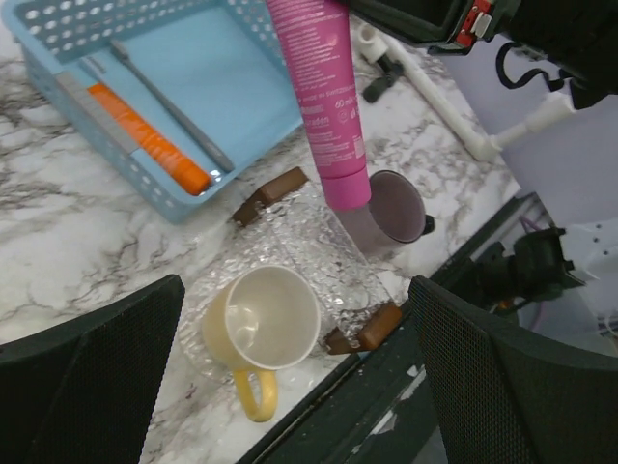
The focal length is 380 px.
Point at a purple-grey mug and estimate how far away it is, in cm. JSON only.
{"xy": [393, 219], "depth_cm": 46.8}
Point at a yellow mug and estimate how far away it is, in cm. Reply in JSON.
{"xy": [261, 324], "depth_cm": 38.1}
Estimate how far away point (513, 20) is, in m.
0.191
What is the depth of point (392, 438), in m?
0.429
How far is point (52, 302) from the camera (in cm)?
30.8
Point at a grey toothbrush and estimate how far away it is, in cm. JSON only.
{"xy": [119, 50], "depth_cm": 39.5}
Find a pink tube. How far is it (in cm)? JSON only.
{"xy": [312, 28], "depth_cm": 18.2}
